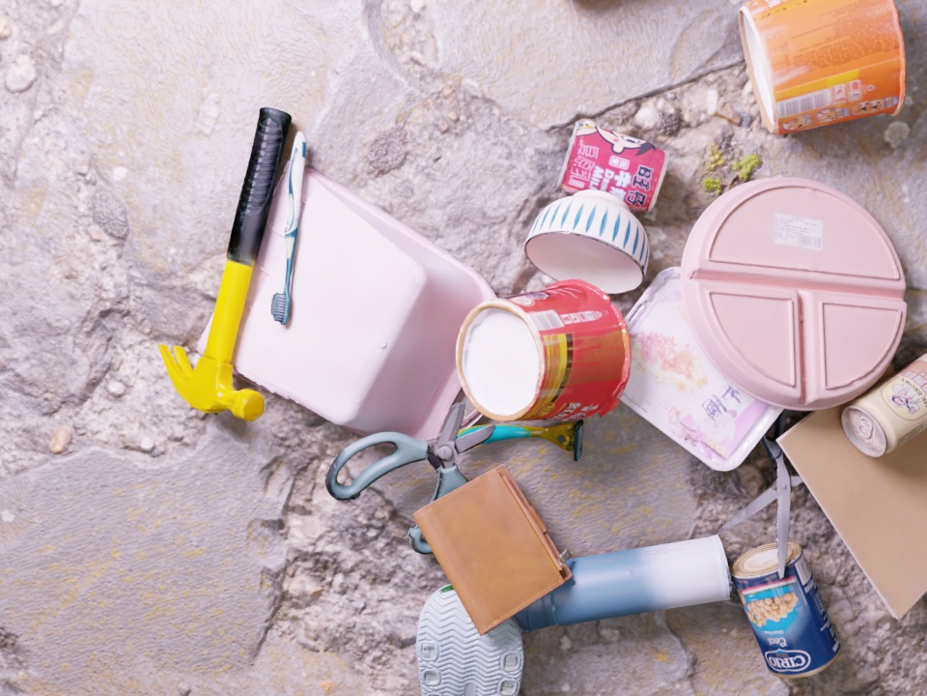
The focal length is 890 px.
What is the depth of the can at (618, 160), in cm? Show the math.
Endpoints: (566, 153), (663, 179)
Real span ≈ 9.5 cm
Apparent span = √((663 - 566)² + (179 - 153)²) = 100 px
Distance = focal length × real span / apparent span = 890 × 9.5 / 100 = 84.5 cm
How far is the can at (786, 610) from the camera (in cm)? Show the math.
Endpoints: (760, 545), (811, 674)
Real span ≈ 13.7 cm
Apparent span = √((811 - 760)² + (674 - 545)²) = 139 px
Distance = focal length × real span / apparent span = 890 × 13.7 / 139 = 87.7 cm
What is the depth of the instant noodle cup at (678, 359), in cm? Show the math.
Endpoints: (631, 307), (742, 462)
Real span ≈ 18.5 cm
Apparent span = √((742 - 631)² + (462 - 307)²) = 191 px
Distance = focal length × real span / apparent span = 890 × 18.5 / 191 = 86.2 cm
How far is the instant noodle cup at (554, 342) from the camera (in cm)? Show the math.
Endpoints: (455, 350), (631, 350)
Real span ≈ 16.1 cm
Apparent span = 631 - 455 = 176 px
Distance = focal length × real span / apparent span = 890 × 16.1 / 176 = 81.4 cm
